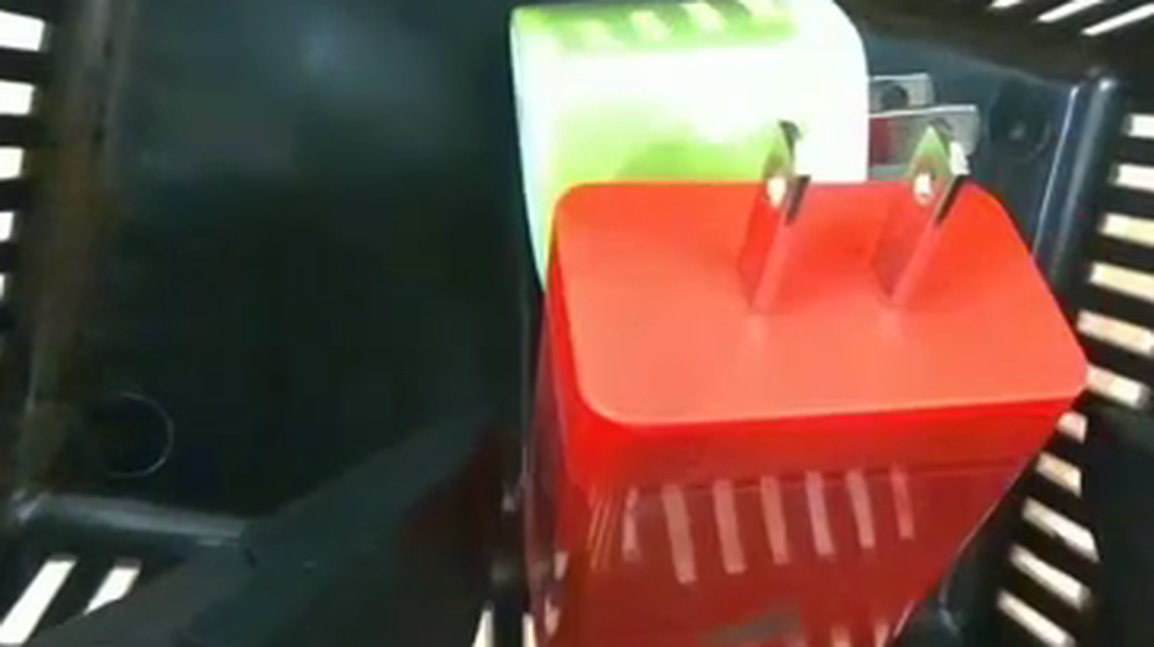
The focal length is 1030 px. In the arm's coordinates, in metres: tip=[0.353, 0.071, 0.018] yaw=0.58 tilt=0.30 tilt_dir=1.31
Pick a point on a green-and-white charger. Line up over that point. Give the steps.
Green-and-white charger: pixel (667, 84)
Spot straight below the gripper: (801, 445)
Offset right in the picture ≈ -0.014 m
Offset up in the picture ≈ 0.038 m
Picture right, in the arm's axes = (cos(yaw), sin(yaw)) = (cos(0.58), sin(0.58)) = (0.836, 0.548)
Picture up, in the arm's axes = (-sin(yaw), cos(yaw)) = (-0.548, 0.836)
Move = offset right × picture right + offset up × picture up = -0.014 × (0.836, 0.548) + 0.038 × (-0.548, 0.836) = (-0.033, 0.024) m
New position = tip + move = (0.353, 0.071) + (-0.033, 0.024) = (0.320, 0.095) m
Distance to move = √((-0.033)² + 0.024²) = 0.041 m
Lined up before the move (within 0.02 m)? 0.041 ≥ 0.02, so no
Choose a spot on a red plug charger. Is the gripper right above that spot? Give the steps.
Red plug charger: pixel (778, 432)
Spot straight below the gripper: (801, 445)
Offset right in the picture ≈ -0.009 m
Offset up in the picture ≈ 0.010 m
Picture right, in the arm's axes = (cos(yaw), sin(yaw)) = (cos(0.58), sin(0.58)) = (0.836, 0.548)
Picture up, in the arm's axes = (-sin(yaw), cos(yaw)) = (-0.548, 0.836)
Move = offset right × picture right + offset up × picture up = -0.009 × (0.836, 0.548) + 0.010 × (-0.548, 0.836) = (-0.013, 0.003) m
New position = tip + move = (0.353, 0.071) + (-0.013, 0.003) = (0.340, 0.074) m
Distance to move = √((-0.013)² + 0.003²) = 0.013 m
Lined up (within 0.02 m)? 0.013 < 0.02, so yes
